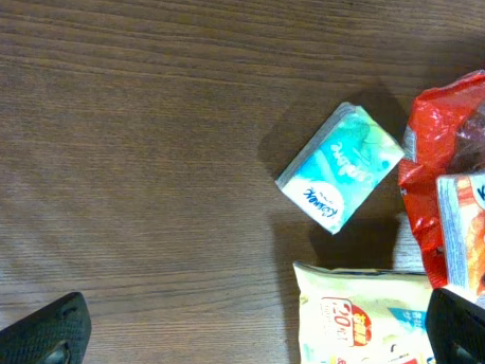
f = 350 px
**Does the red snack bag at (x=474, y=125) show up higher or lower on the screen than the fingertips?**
The red snack bag at (x=474, y=125) is higher in the camera image.

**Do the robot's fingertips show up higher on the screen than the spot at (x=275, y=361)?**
Yes.

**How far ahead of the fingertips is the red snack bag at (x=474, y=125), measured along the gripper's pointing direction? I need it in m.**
Looking down the gripper's axis, the fingertips are behind the red snack bag at (x=474, y=125) by 0.140 m.

